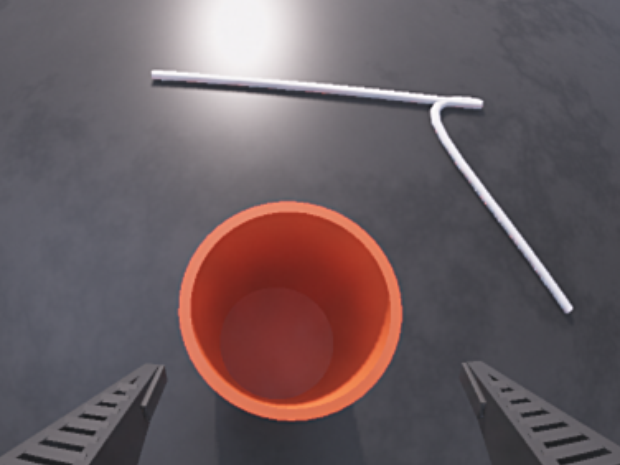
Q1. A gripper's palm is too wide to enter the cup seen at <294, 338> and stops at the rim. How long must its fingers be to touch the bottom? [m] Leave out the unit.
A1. 0.120

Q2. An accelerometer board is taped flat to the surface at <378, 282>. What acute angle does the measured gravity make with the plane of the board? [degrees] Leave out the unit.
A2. 1

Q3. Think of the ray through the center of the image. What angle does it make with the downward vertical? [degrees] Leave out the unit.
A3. 22

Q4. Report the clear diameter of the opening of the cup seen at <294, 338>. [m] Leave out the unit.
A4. 0.075

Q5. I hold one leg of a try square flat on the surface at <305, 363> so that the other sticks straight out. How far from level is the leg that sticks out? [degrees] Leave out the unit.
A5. 90

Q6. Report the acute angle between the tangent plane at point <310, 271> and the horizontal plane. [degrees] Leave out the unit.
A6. 89

